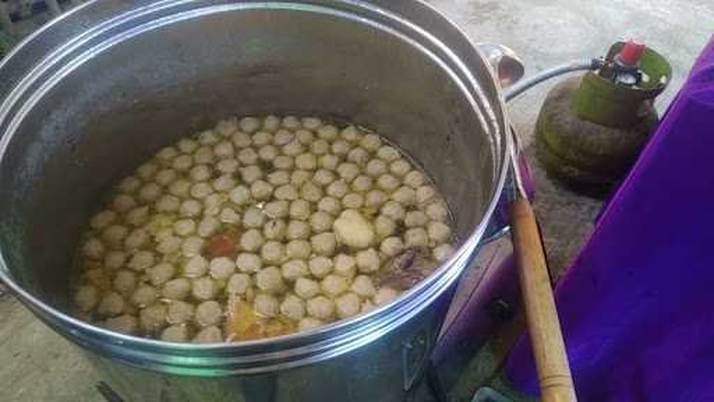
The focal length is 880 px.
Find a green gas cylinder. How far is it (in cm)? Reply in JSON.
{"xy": [601, 119], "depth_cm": 181.1}
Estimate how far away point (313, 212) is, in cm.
164.9
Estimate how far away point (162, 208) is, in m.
1.654
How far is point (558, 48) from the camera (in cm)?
241.4
